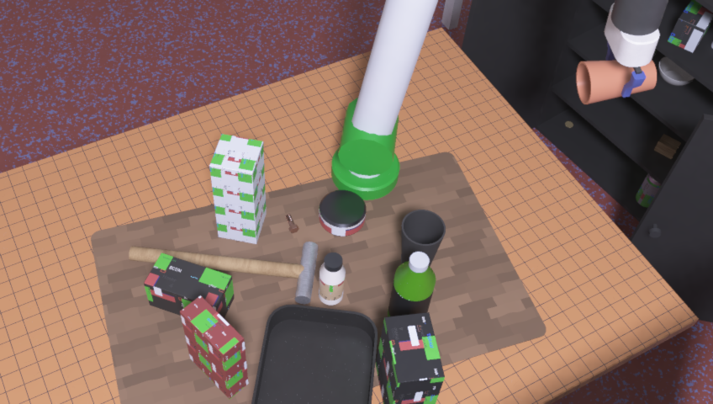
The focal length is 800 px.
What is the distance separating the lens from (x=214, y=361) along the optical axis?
1183 mm

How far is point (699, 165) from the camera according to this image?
1696 mm

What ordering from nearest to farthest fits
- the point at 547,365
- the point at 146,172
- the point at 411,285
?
1. the point at 411,285
2. the point at 547,365
3. the point at 146,172

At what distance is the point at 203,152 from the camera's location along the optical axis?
61.00 inches

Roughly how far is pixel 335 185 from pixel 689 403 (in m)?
1.12

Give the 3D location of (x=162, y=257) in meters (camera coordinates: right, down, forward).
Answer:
(-0.316, 0.091, 1.314)

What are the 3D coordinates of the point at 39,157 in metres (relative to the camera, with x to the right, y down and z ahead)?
(-0.915, -0.128, 2.324)

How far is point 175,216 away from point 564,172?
751 millimetres

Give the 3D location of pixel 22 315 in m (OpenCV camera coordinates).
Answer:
(-0.547, 0.185, 1.316)

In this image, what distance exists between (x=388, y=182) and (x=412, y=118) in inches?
8.25

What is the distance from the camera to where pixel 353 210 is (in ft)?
4.73

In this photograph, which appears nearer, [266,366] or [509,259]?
[266,366]

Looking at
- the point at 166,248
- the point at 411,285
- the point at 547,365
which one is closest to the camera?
the point at 411,285

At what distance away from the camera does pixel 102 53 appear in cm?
260.0

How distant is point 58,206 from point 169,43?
1.31m

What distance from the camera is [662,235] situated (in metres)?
1.90

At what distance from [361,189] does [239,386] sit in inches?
16.93

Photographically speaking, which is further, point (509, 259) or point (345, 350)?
point (509, 259)

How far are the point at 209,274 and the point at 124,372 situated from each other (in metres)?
0.20

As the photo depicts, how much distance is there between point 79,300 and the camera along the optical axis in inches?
52.70

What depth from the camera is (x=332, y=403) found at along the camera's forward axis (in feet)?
4.11

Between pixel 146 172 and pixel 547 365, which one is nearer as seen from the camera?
pixel 547 365

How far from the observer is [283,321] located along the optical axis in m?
1.34
